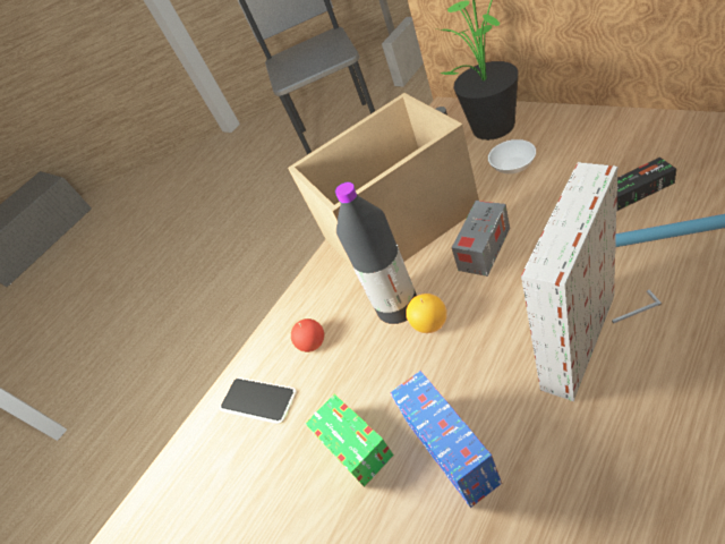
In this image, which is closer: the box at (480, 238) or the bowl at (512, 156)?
The box.
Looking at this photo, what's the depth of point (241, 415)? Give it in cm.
About 100.9 cm.
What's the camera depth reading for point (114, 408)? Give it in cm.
About 217.2 cm.
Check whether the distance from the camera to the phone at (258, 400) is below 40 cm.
No.
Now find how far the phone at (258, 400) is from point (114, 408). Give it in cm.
About 144.4 cm.
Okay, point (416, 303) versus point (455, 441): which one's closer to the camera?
Point (455, 441).
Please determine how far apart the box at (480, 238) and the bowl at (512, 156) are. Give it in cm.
About 32.4 cm.
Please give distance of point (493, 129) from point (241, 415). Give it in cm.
About 85.5 cm.
